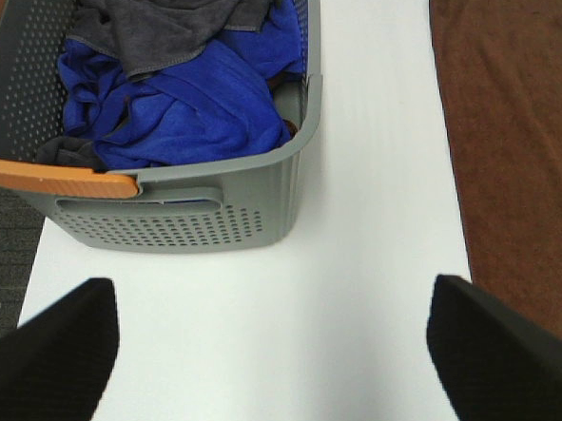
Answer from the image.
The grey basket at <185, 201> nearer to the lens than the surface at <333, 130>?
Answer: Yes
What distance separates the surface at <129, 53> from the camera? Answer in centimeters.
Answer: 48.6 centimeters
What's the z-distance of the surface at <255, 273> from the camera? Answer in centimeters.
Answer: 47.0 centimeters
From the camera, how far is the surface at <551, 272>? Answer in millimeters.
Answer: 460 millimeters
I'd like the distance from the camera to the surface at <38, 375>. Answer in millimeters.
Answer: 84 millimeters
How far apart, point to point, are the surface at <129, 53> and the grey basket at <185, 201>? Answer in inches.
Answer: 8.7 inches
